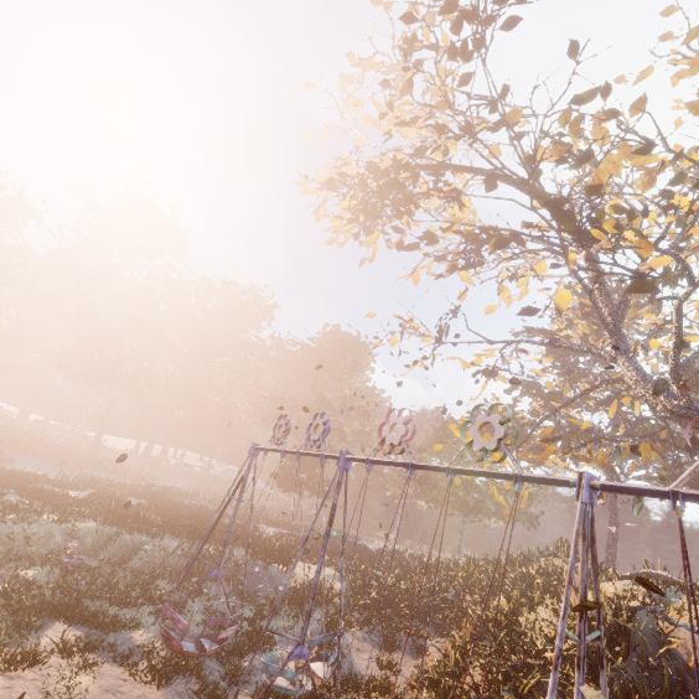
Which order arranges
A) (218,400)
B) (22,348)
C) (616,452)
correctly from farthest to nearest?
1. (218,400)
2. (22,348)
3. (616,452)

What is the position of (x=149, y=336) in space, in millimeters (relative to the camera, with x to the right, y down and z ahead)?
(-29812, -1884, 58987)

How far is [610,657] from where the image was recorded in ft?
31.9

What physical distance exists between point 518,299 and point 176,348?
162 ft

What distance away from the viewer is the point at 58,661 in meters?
9.18

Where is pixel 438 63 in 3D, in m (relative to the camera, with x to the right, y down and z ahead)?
(3.61, -11.65, 16.49)

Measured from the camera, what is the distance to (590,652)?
9.90 m

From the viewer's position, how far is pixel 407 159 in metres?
18.3

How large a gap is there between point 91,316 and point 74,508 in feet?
137

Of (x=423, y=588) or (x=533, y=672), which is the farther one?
(x=423, y=588)

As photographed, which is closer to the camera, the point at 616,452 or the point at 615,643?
the point at 616,452

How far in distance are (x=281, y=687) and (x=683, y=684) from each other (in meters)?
9.35

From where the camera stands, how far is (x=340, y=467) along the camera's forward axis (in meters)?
10.3

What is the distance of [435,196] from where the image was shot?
65.2ft

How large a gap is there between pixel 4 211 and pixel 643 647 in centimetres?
6977

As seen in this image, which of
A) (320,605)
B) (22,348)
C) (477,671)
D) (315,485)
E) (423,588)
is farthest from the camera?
(22,348)

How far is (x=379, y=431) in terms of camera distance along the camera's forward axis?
32.1 ft

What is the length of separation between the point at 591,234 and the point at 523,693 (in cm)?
1344

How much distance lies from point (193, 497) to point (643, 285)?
143 ft

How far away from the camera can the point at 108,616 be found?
12.0 metres

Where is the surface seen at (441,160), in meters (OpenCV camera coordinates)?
(4.76, -9.74, 20.73)

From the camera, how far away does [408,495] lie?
55.6 metres

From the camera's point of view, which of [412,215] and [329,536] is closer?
[329,536]
